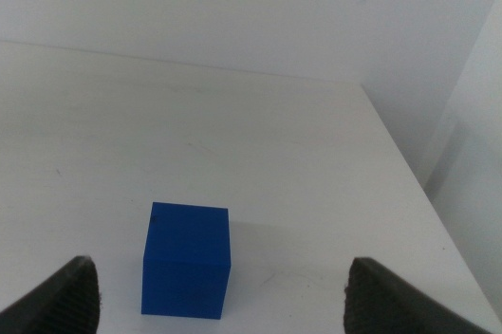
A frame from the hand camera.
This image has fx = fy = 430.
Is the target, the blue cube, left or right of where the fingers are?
Should be left.

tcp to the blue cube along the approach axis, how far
4.3 in forward.

